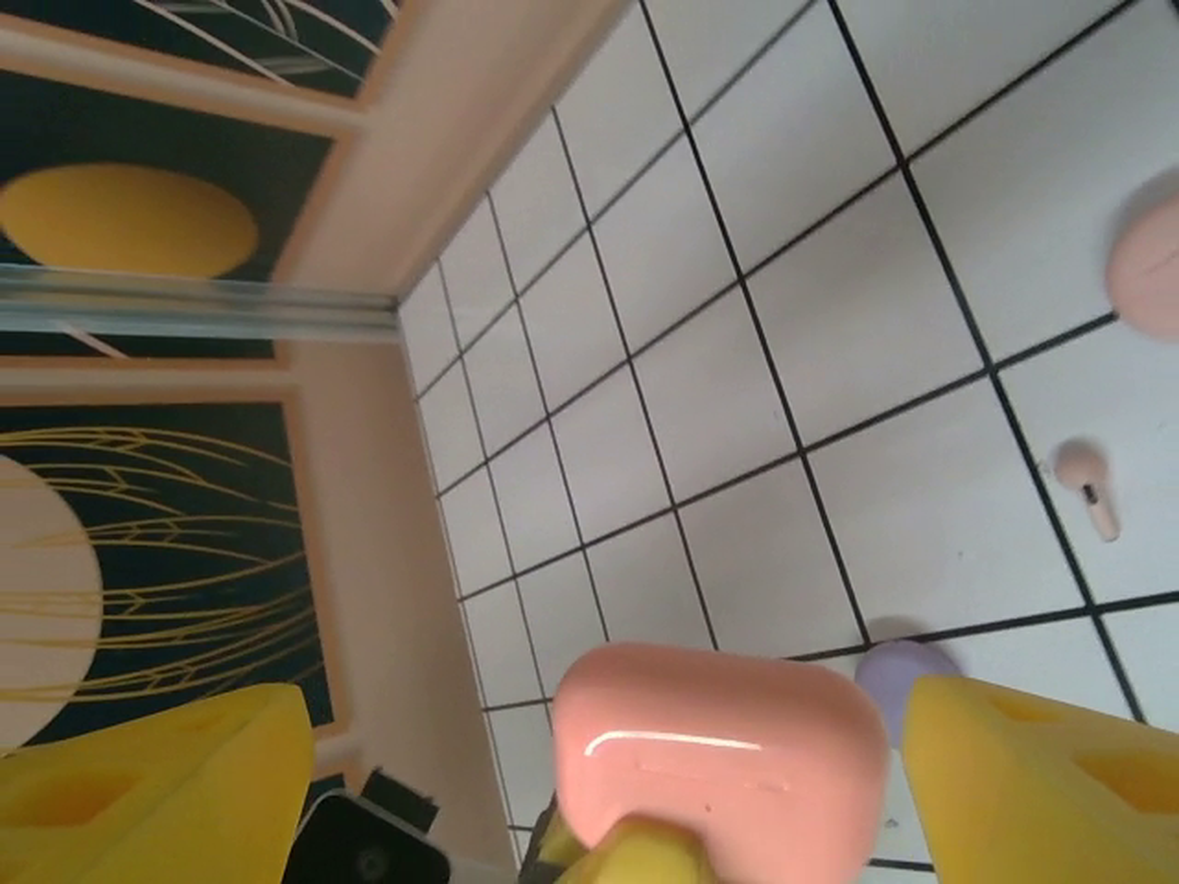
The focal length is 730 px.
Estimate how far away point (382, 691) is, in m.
0.67
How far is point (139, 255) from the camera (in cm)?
61.6
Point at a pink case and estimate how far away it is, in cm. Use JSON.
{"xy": [750, 754], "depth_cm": 12.1}
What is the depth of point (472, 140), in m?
0.58
